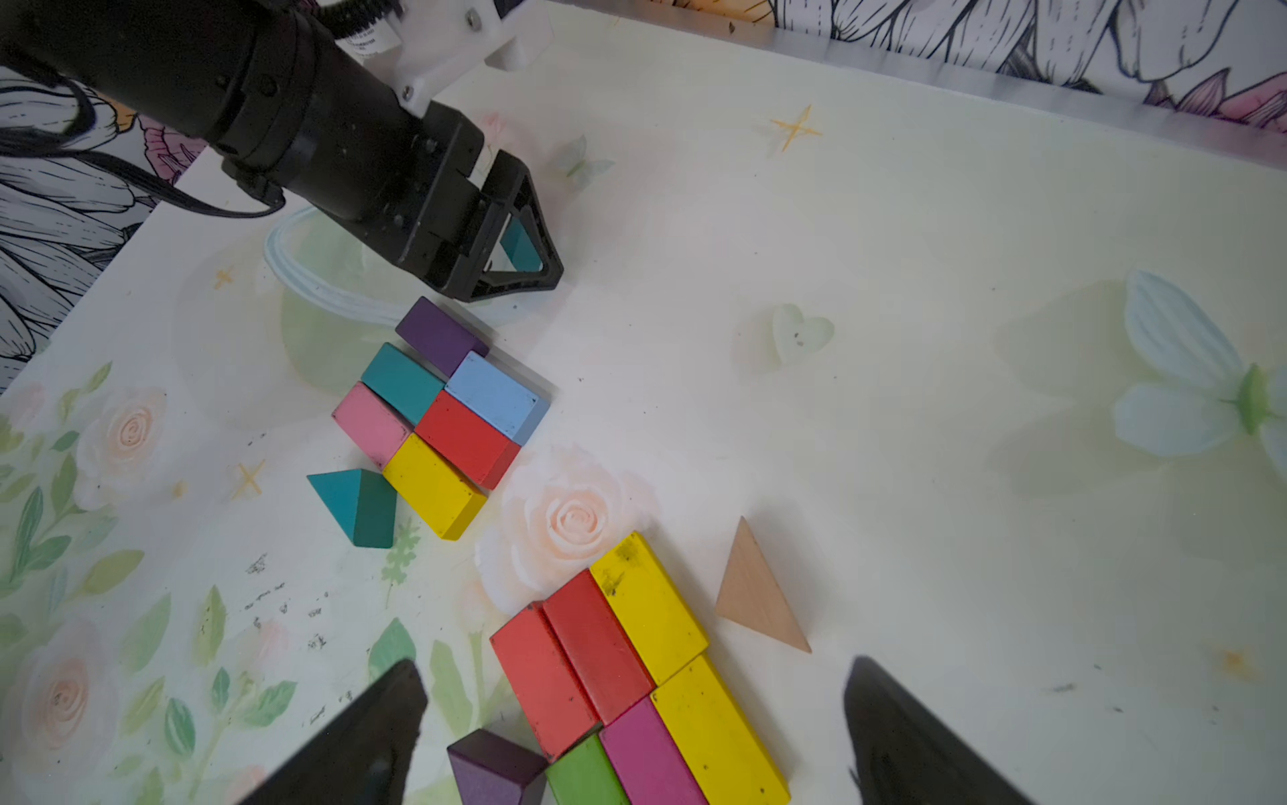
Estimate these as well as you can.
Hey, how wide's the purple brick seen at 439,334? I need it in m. Roughly 0.031 m.
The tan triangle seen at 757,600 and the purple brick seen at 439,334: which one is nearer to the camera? The tan triangle is closer.
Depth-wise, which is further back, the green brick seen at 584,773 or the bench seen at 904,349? The more distant is the bench.
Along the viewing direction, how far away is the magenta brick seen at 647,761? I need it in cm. That's 19.5 cm.
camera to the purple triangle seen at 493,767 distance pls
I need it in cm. About 19.9 cm from the camera.
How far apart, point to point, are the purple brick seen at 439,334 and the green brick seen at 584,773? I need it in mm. About 237 mm, straight-line.
